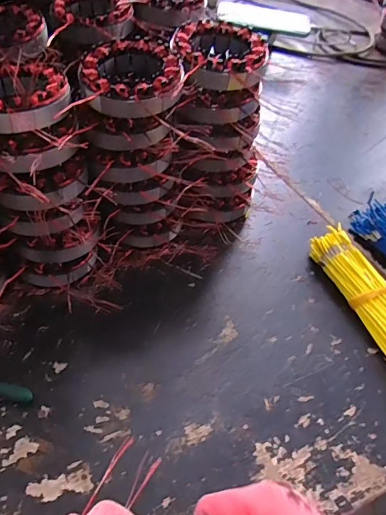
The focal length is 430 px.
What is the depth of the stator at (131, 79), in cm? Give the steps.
Opposite edges: (78, 77), (184, 77)
True size ≈ 9.1 cm
Size in pixels = 184 − 78 = 106 px
Distance from the camera = focal length × true size / size in pixels = 430 × 9.1 / 106 = 36.9 cm
